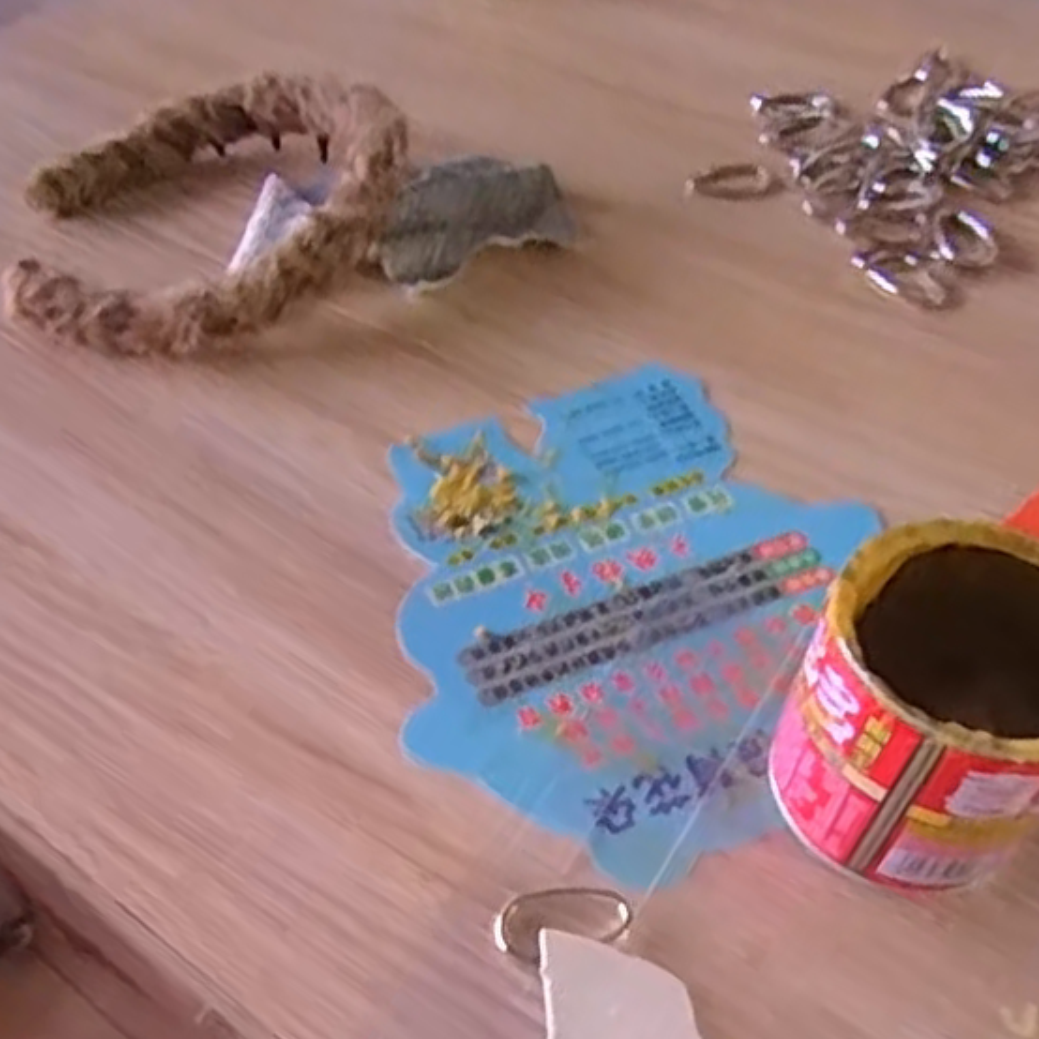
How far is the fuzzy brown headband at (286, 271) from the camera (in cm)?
44.7
